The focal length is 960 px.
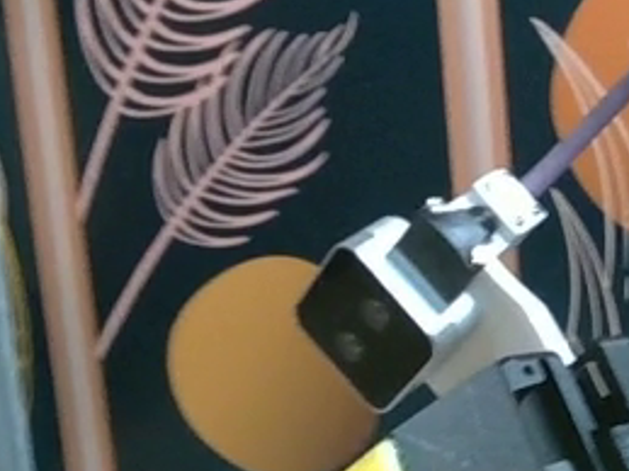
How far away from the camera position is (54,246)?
81.8cm

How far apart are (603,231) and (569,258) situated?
0.102ft

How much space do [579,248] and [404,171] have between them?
13.9cm

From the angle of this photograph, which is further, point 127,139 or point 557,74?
point 127,139

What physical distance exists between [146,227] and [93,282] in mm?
69

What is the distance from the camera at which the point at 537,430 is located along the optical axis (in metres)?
0.206

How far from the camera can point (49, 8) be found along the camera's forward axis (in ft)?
2.576

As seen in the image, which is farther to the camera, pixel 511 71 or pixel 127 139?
pixel 127 139

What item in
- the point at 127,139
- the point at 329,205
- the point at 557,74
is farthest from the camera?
the point at 127,139

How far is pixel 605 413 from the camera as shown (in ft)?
0.712

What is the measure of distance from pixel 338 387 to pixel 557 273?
0.193m

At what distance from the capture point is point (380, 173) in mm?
709

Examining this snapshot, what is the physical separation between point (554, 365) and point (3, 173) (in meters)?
0.685

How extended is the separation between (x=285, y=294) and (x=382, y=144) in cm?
14.1

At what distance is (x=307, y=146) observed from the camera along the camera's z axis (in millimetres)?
726

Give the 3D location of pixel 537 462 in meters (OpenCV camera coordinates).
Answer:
(0.046, 0.047, 0.195)

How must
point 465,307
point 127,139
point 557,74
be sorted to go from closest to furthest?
point 465,307 < point 557,74 < point 127,139

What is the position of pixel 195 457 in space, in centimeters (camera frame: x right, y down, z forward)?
(-9.3, 18.0, 80.1)

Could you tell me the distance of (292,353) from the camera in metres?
0.757

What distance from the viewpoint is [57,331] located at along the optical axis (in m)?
0.830

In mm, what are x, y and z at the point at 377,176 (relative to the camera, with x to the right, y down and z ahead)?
(48, -44, 710)

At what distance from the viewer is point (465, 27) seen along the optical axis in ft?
2.194

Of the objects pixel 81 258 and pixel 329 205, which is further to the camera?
pixel 81 258
